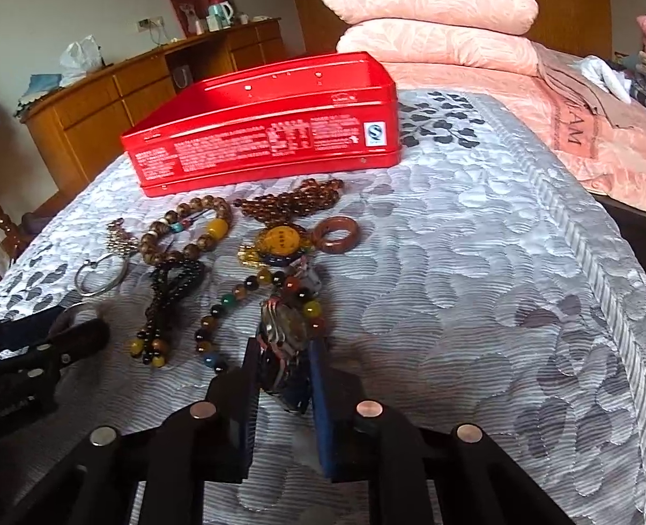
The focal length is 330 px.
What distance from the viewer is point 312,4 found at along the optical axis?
3.137 metres

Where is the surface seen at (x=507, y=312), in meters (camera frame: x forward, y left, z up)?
(0.142, -0.091, -0.024)

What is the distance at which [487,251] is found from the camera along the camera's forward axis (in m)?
0.176

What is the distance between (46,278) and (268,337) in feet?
0.799

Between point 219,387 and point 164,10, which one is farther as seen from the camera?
point 164,10

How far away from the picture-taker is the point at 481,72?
2.426 ft

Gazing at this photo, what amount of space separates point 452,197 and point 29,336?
30.1cm

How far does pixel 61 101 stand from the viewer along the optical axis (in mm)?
1032

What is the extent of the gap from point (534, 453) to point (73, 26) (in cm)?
248.3

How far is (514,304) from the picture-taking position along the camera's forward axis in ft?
0.476

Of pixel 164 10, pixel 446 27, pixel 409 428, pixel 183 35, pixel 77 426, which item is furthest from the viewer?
pixel 183 35

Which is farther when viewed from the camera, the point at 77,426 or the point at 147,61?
the point at 147,61

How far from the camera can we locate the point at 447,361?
130 millimetres

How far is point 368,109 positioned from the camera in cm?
22.8

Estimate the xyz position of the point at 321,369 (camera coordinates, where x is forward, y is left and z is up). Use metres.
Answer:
(0.096, 0.000, -0.032)

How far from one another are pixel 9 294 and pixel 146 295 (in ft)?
0.616

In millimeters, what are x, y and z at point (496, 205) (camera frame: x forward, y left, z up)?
(206, -122, 39)

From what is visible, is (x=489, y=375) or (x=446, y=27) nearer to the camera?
(x=489, y=375)

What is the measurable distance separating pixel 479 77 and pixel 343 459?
93.3 centimetres

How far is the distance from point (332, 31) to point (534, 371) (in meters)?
4.284

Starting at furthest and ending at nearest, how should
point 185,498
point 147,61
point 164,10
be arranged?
point 164,10 > point 147,61 > point 185,498

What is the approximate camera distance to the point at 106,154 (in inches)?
53.22

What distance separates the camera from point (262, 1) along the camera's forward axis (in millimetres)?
2706
